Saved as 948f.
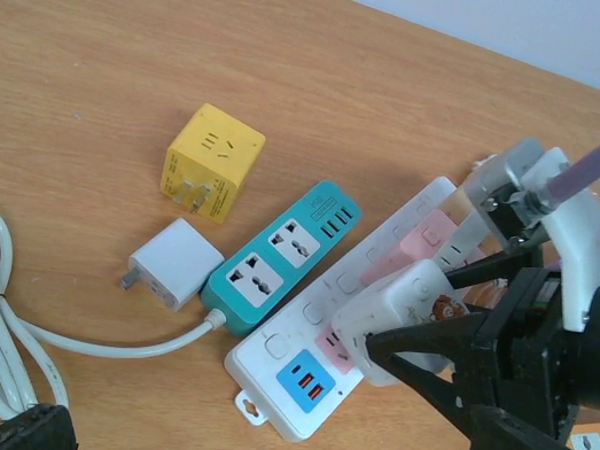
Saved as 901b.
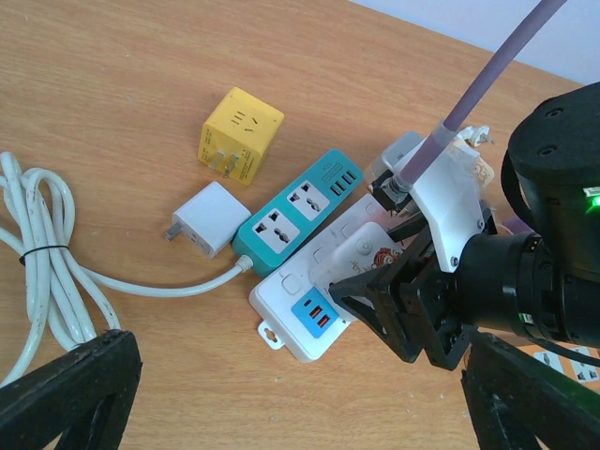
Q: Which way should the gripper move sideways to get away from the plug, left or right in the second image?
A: right
